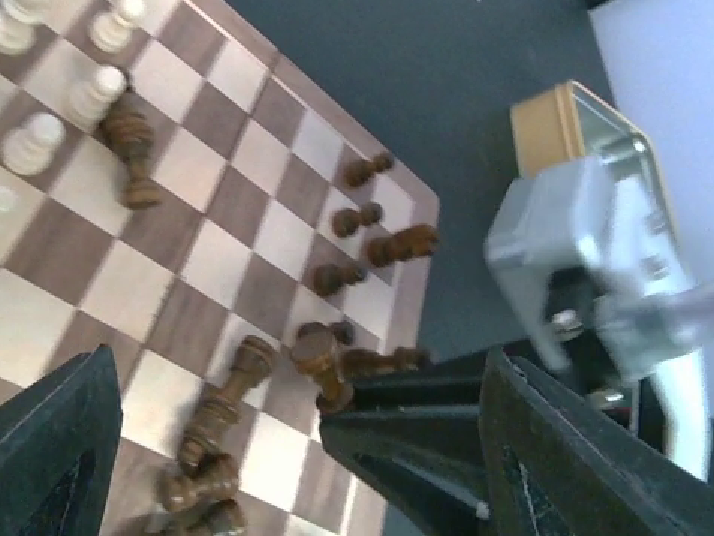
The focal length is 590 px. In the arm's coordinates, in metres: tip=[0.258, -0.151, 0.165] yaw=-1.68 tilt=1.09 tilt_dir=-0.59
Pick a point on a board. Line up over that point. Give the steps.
Board: at (168, 283)
Where the gripper would land: (29, 424)
Error right in the image ~ 0.042 m
Error up in the image ~ 0.054 m
Image right, in the arm's axes = (cos(yaw), sin(yaw)) = (cos(-1.68), sin(-1.68)) = (-0.109, -0.994)
Image up, in the arm's axes = (-sin(yaw), cos(yaw)) = (0.994, -0.109)
Move = error right * image right + error up * image up = 0.042 * (-0.109, -0.994) + 0.054 * (0.994, -0.109) = (0.049, -0.048) m
Goal = tip + move = (0.258, -0.151) + (0.049, -0.048) = (0.307, -0.199) m
Distance to move = sqrt(0.049**2 + (-0.048)**2) = 0.069 m
Lined up before the move (within 0.02 m)? 0.069 >= 0.02, so no
